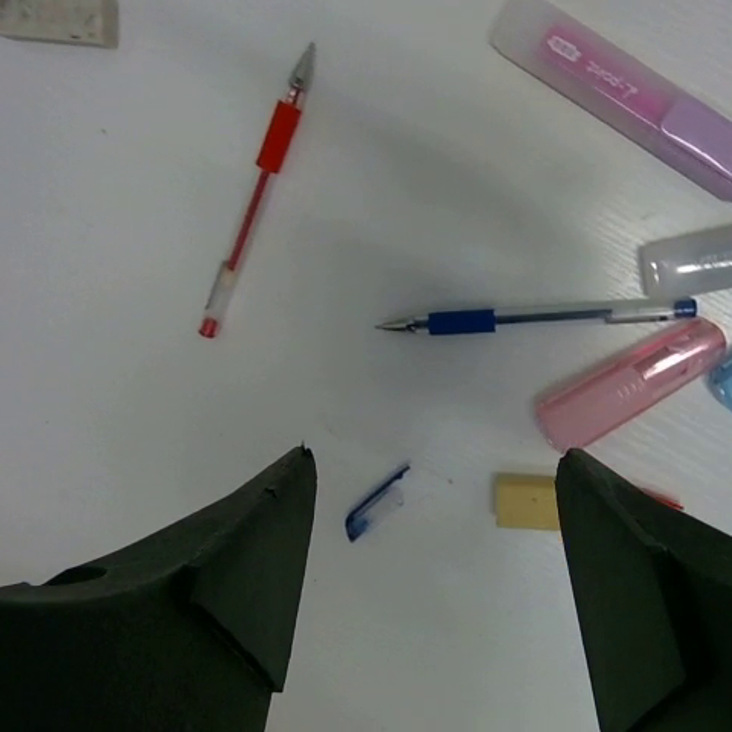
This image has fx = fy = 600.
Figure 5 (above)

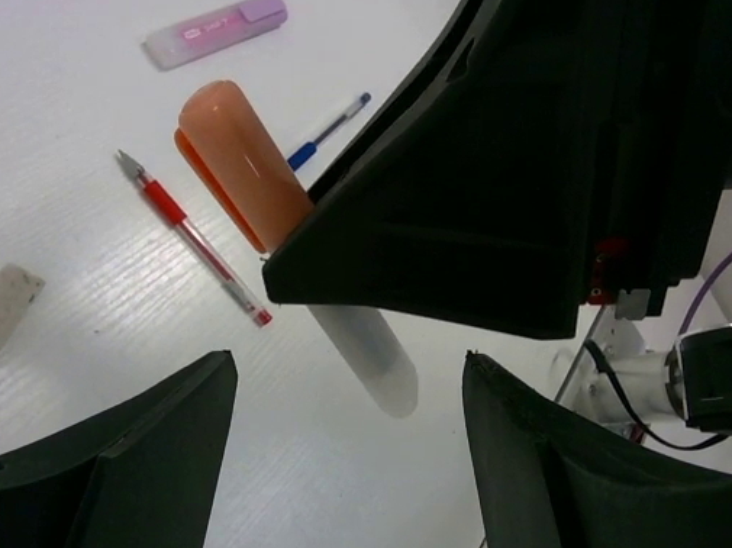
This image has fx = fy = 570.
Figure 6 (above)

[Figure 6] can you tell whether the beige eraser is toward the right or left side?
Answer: left
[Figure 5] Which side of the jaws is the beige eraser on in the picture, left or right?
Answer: right
